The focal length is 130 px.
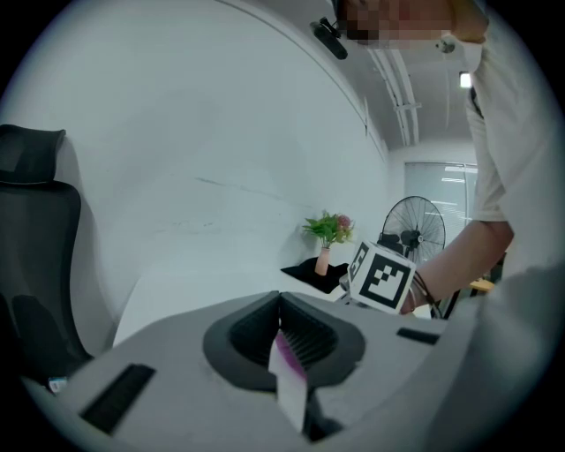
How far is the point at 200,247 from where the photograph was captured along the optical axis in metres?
0.373

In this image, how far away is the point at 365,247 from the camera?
0.163 meters

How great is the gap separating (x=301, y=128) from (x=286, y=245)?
56.7 centimetres

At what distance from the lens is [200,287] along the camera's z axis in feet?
1.067

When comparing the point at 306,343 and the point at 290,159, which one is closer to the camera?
the point at 306,343

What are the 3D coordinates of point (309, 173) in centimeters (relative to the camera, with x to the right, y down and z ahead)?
(13.3, -26.2, 62.4)

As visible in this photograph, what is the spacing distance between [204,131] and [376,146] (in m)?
1.939

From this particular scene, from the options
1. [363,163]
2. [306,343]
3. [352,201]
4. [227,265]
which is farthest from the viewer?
[363,163]

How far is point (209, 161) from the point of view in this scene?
35.1 cm

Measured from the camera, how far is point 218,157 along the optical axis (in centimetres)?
36.4

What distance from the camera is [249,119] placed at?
15.65 inches

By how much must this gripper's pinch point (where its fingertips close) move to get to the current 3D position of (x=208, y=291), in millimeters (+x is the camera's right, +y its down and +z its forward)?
(-210, 126, 206)

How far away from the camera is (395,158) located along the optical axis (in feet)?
6.031

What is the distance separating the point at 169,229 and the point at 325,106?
1.022 m

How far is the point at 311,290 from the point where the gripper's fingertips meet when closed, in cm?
37.8

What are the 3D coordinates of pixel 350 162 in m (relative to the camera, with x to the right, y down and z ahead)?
(0.513, -0.483, 0.892)

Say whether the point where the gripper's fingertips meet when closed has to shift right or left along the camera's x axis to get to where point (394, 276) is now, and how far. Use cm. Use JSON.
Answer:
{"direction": "right", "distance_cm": 12.0}

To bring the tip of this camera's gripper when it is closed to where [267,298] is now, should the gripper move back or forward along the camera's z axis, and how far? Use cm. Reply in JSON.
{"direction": "back", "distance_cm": 1.8}

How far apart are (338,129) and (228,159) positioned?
80.7cm

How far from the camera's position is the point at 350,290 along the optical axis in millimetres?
139

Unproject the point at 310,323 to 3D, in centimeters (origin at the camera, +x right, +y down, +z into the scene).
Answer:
(1.7, 5.8, 6.8)

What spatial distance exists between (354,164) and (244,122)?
914 mm

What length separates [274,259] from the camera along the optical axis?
0.566 m

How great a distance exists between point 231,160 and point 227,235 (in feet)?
0.814

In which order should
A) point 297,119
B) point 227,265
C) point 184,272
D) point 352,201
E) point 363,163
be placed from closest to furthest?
1. point 184,272
2. point 227,265
3. point 297,119
4. point 352,201
5. point 363,163

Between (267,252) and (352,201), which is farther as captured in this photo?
(352,201)

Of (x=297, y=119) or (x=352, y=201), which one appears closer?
(x=297, y=119)
